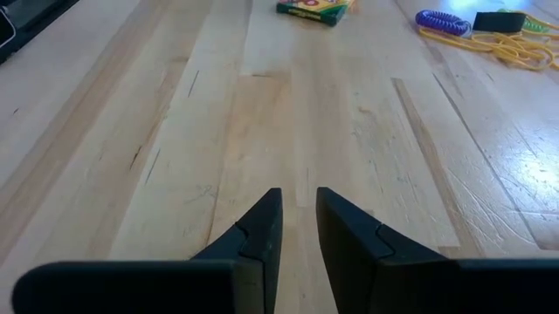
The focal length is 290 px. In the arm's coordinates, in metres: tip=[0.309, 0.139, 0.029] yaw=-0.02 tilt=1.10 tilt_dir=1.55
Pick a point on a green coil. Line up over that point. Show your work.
Green coil: at (533, 26)
Going straight down, the gripper lands at: (299, 252)
Offset right in the picture ≈ 0.289 m
Offset up in the picture ≈ 0.278 m
Picture right, in the arm's axes = (cos(yaw), sin(yaw)) = (cos(-0.02), sin(-0.02)) = (1.000, -0.020)
Picture up, in the arm's axes = (-sin(yaw), cos(yaw)) = (0.020, 1.000)
Move = offset right · picture right + offset up · picture up = 0.289 · (1.000, -0.020) + 0.278 · (0.020, 1.000) = (0.295, 0.272) m
Target = tip + move = (0.309, 0.139) + (0.295, 0.272) = (0.604, 0.411) m
Length of the move = √(0.295² + 0.272²) = 0.401 m
Lined up to begin with (within 0.02 m)? 0.401 ≥ 0.02, so no
